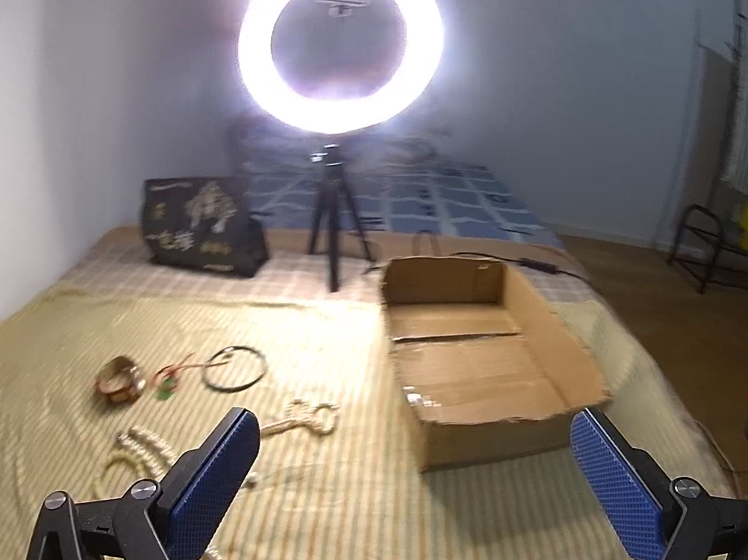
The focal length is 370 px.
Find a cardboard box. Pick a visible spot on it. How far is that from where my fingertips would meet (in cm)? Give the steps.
Where the fingertips would meet: at (418, 404), depth ≈ 12.9 cm
Cardboard box: at (494, 376), depth ≈ 37.0 cm
Forward = object depth - fingertip depth = 37.0 - 12.9 = 24.1 cm
Right of the fingertips ≈ 8.1 cm
Down from the fingertips ≈ 4.0 cm
Straight-line distance = √(forward² + right² + down²) = √(24.1² + 8.1² + 4.0²) = 25.7 cm
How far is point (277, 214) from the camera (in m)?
0.784
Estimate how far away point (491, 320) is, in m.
0.457
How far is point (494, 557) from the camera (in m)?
0.209
